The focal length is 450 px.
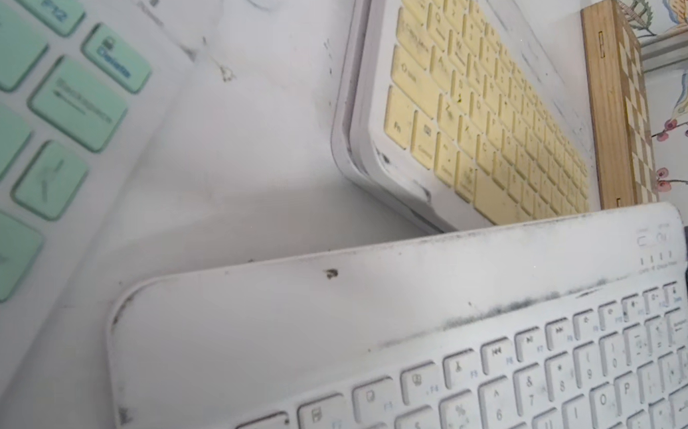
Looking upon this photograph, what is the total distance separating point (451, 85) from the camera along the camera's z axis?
0.639ft

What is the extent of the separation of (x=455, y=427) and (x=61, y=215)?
0.112 metres

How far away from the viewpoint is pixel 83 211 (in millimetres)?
98

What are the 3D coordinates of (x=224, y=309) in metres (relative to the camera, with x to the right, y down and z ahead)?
(-0.027, 0.020, 0.101)

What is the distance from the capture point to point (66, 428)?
0.089m

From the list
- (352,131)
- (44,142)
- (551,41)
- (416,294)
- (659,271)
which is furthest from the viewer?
(551,41)

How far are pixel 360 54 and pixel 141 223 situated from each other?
0.102 metres

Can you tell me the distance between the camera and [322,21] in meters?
0.165

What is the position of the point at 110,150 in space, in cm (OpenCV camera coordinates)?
(-5.3, -1.3, 10.3)

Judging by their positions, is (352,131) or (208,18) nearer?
(208,18)

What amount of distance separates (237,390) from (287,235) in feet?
0.166

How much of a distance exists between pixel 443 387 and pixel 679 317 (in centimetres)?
14.2

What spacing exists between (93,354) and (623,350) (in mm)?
181

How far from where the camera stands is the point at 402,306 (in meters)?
0.124

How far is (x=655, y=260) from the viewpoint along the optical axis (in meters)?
0.190

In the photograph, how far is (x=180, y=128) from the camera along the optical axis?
117 millimetres

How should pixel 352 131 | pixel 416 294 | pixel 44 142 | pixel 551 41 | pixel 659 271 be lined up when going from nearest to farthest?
pixel 44 142
pixel 416 294
pixel 352 131
pixel 659 271
pixel 551 41

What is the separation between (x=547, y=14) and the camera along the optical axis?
37.1 centimetres

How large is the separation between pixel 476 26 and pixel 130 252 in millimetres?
189

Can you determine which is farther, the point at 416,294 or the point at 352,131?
the point at 352,131

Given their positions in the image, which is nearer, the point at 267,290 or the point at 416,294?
the point at 267,290

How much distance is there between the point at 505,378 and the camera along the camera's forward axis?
5.46 inches

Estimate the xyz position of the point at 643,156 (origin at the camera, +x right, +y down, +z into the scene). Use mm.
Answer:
(304, -54, 454)
